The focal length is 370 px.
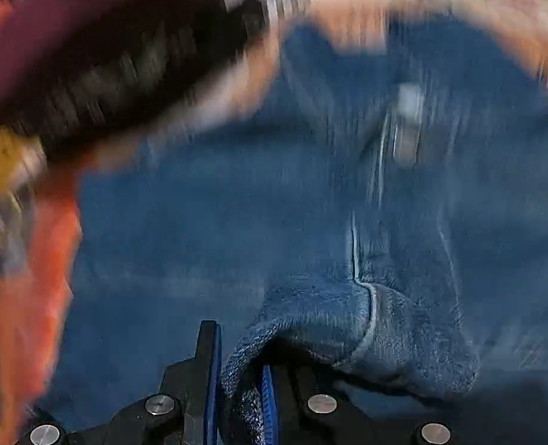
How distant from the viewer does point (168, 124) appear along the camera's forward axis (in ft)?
1.060

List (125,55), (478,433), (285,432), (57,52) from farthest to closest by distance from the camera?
(125,55)
(57,52)
(478,433)
(285,432)

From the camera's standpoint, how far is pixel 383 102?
0.206 metres

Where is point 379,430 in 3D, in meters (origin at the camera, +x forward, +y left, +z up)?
(0.068, -0.024, -0.044)

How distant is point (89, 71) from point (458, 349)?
31.1cm

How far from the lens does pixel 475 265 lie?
0.491 feet

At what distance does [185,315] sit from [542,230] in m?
0.189

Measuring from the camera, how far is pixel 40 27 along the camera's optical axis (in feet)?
0.699

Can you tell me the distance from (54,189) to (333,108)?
1.004ft

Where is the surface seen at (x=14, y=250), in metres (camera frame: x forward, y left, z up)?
(0.316, 0.272, -0.027)

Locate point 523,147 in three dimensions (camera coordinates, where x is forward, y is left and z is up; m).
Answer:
(0.169, -0.141, 0.044)

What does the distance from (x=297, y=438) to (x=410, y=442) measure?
0.082 ft

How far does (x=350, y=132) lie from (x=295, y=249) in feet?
0.249

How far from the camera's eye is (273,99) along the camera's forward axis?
232 mm

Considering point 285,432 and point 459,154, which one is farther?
point 459,154

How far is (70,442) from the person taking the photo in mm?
58

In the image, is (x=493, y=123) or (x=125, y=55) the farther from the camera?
(x=125, y=55)

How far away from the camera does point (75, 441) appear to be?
0.059 m

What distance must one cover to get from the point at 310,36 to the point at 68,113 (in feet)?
0.753

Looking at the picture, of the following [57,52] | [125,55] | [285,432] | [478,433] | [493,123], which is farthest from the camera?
[125,55]

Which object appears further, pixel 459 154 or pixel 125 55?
pixel 125 55

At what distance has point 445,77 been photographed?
0.196 meters

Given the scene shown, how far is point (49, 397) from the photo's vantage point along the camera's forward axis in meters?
0.198
